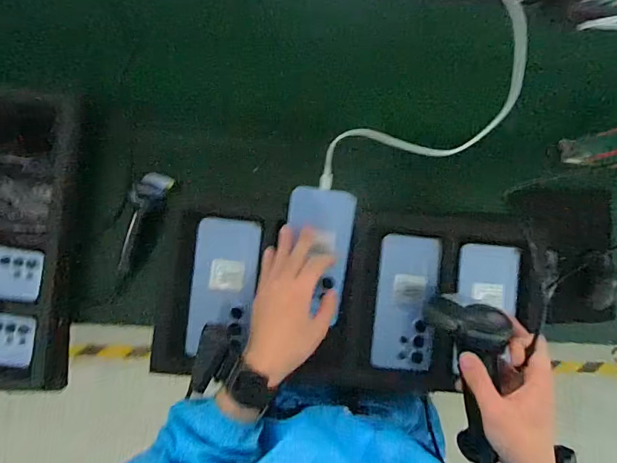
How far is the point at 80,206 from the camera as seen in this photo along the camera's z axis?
713 mm

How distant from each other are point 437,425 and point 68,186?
2.308 ft

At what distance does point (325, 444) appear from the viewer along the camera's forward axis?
15.32 inches

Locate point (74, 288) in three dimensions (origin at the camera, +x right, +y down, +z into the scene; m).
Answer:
(-0.395, 0.096, 0.706)

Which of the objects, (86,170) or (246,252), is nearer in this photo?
(246,252)

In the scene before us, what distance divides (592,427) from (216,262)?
1.505 m

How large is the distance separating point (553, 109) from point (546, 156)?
0.298 ft

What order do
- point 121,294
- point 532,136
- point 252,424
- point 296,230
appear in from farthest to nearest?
1. point 532,136
2. point 121,294
3. point 296,230
4. point 252,424

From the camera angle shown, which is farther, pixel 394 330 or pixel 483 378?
pixel 394 330

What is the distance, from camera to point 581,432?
4.573ft

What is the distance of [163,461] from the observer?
1.278 feet

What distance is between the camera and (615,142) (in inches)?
29.14

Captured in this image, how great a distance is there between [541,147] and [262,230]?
58.9 centimetres

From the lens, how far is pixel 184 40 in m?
0.717

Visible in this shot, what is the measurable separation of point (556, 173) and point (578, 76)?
0.599 ft

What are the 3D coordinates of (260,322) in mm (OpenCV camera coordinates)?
(-50, 95, 435)

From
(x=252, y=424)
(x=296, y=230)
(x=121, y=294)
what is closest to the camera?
(x=252, y=424)

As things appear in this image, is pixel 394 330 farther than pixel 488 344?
Yes

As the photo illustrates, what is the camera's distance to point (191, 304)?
0.521m

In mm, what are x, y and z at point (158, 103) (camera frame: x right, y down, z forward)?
(-264, -225, 734)

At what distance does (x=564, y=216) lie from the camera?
0.799 meters

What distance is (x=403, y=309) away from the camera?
1.748ft

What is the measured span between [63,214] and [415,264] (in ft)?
1.896
